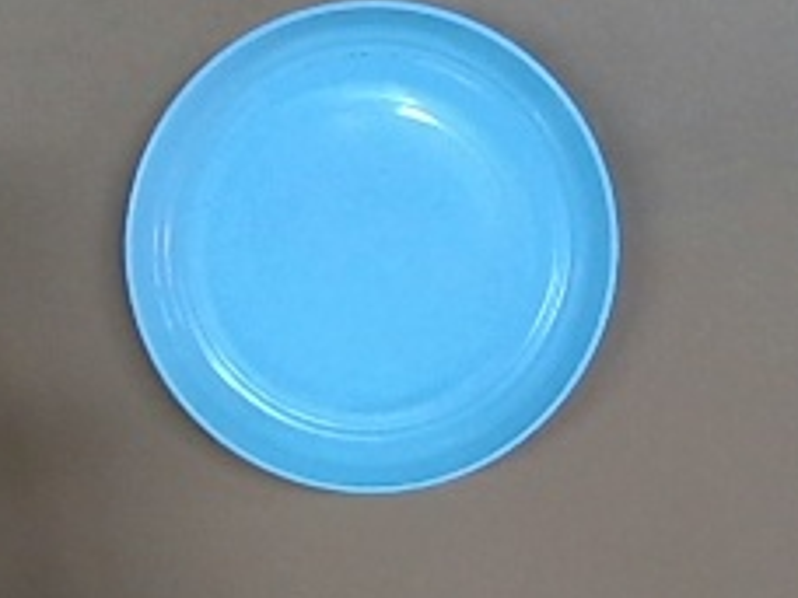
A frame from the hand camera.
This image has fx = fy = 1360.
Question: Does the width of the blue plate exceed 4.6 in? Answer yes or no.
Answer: Yes

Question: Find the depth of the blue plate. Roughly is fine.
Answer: 22 in

